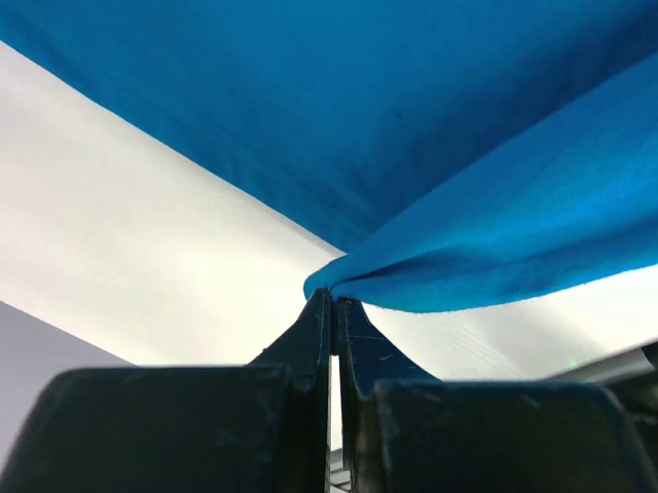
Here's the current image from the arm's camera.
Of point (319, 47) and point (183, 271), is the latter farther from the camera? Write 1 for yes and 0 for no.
1
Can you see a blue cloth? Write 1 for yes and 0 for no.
1
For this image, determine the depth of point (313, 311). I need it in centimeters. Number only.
11.6
